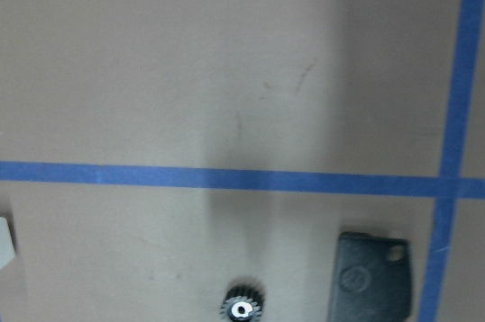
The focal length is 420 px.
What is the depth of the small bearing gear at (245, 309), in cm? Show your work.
Real size ≈ 2.1 cm
Opposite edges: (223, 300), (261, 316)
Size in pixels = √((261 - 223)² + (316 - 300)²) = 41 px
Depth = focal length · real size / size in pixels = 420 · 2.1 / 41 = 21.5 cm
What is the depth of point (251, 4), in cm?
18.2
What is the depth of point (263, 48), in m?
0.19
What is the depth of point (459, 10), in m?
0.18
